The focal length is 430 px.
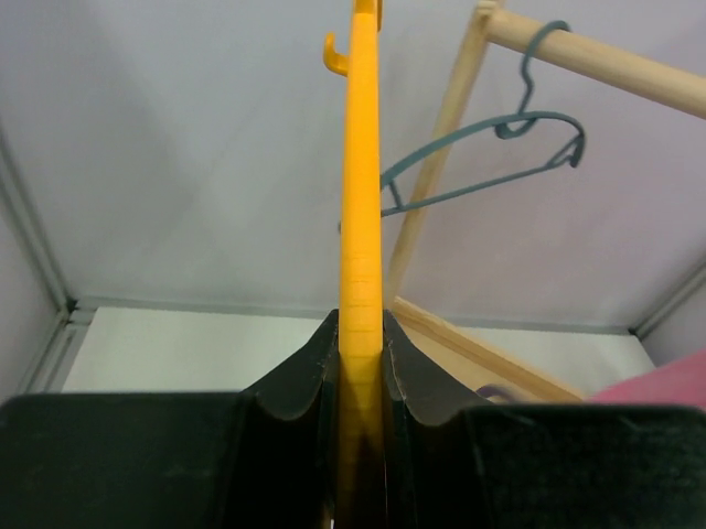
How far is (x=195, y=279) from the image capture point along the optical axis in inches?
30.20

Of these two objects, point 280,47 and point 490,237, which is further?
point 490,237

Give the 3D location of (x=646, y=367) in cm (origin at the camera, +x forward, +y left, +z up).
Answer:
(90.1, -61.0, -21.6)

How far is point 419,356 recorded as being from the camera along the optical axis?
10.3 cm

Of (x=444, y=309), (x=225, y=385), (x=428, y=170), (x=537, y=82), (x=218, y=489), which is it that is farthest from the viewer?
(x=444, y=309)

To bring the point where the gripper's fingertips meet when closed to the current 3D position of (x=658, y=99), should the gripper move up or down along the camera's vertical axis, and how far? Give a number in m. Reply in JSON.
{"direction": "up", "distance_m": 0.163}

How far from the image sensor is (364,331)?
10.1cm

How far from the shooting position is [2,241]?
23.93 inches

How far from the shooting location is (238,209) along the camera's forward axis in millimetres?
671

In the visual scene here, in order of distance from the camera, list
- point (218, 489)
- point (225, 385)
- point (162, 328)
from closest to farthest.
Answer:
1. point (218, 489)
2. point (225, 385)
3. point (162, 328)

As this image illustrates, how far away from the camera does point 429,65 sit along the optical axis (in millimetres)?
536

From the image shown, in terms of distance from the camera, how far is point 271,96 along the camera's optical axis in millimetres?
548

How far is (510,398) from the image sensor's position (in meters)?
0.76

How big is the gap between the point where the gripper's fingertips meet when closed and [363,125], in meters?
0.06

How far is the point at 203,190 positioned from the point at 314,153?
0.581ft

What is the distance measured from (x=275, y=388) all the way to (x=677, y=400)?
2.573 feet

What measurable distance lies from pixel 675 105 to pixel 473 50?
180 mm

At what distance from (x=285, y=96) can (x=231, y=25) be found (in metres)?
0.10

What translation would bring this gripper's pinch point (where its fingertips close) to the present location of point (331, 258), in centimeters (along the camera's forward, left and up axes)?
(61.1, 4.9, 3.1)

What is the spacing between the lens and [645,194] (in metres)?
0.72

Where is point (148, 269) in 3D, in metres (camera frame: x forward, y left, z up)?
(0.742, 0.364, -0.007)

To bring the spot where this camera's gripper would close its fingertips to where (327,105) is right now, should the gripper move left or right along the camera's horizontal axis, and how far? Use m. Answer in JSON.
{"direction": "left", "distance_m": 0.042}

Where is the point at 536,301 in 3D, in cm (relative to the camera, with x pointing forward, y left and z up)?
(89.9, -37.3, -7.6)

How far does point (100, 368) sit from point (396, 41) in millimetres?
651

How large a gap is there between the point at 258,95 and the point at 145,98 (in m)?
0.14

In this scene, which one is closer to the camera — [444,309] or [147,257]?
[147,257]

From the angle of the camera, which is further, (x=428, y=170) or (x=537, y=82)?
(x=537, y=82)
